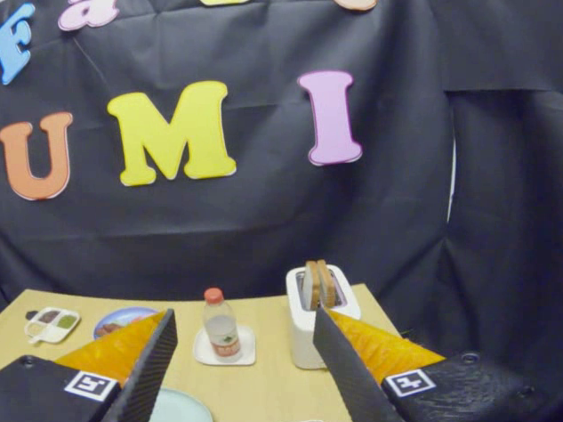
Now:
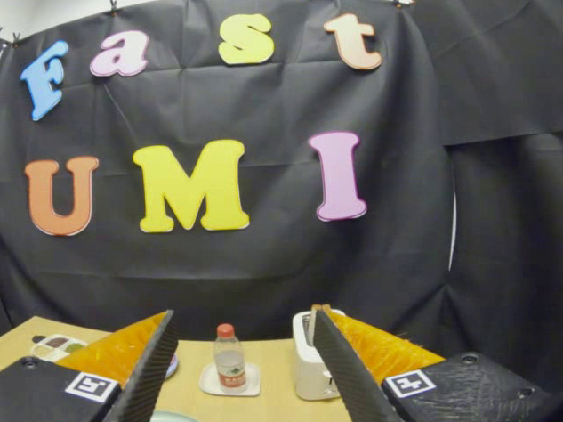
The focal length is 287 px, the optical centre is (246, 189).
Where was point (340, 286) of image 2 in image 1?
[335, 234]
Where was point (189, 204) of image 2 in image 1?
[171, 152]
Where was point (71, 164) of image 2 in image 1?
[45, 123]
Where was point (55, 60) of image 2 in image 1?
[22, 23]
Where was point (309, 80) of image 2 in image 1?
[296, 19]
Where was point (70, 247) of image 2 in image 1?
[51, 211]
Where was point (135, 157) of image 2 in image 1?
[110, 107]
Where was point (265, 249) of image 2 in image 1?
[254, 197]
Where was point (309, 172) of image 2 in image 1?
[300, 113]
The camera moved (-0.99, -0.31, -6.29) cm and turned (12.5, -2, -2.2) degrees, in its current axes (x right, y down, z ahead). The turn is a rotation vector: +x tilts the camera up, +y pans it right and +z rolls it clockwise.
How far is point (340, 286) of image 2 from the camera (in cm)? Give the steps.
Same point in image 1: (335, 234)
Lens distortion: too large to triangulate
Estimated depth ≈ 86.6 cm
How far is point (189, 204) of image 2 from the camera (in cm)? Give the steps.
Same point in image 1: (171, 152)
Lens distortion: too large to triangulate
Estimated depth ≈ 86.3 cm
